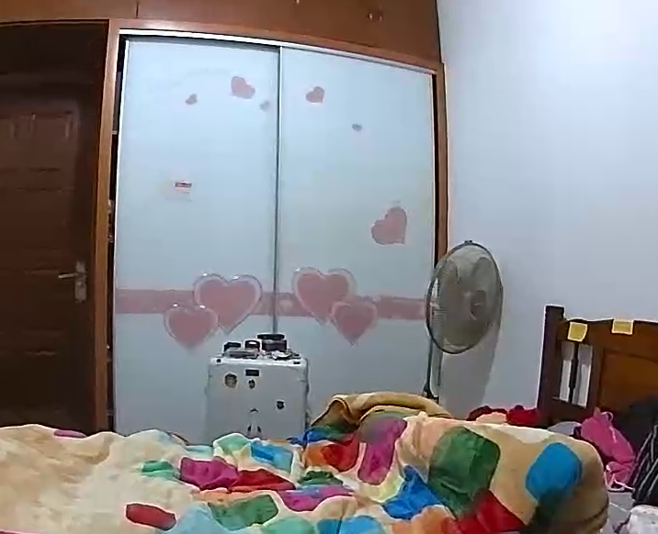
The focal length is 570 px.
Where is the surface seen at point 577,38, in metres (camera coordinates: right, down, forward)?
(0.912, -0.857, 1.798)

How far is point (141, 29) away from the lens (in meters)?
2.205

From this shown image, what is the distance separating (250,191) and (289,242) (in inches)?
10.92

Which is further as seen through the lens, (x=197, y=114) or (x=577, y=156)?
(x=197, y=114)

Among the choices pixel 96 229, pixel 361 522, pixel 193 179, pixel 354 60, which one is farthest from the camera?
pixel 354 60

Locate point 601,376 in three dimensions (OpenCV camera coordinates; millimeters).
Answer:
(889, 310, 1652)

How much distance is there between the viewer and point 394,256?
258.3 centimetres

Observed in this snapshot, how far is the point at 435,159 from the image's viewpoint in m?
2.673

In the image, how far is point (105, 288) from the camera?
2.132m

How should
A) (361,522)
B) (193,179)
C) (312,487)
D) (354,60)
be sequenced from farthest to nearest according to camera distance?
1. (354,60)
2. (193,179)
3. (312,487)
4. (361,522)

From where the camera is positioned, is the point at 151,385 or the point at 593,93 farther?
the point at 151,385

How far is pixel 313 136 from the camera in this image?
2483mm

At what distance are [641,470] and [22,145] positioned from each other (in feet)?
9.714

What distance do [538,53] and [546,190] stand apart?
55.1 cm

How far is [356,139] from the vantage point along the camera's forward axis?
2546 mm

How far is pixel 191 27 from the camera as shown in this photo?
227.0cm

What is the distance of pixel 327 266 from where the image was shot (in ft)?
8.131

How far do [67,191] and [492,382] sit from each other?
221.9cm

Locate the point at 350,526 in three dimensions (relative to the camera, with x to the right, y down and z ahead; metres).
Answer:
(0.043, 0.409, 0.834)

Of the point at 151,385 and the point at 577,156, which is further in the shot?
the point at 151,385

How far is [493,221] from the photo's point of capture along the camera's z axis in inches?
91.36

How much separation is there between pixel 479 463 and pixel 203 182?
1760mm

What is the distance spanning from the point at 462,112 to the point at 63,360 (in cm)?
229.7
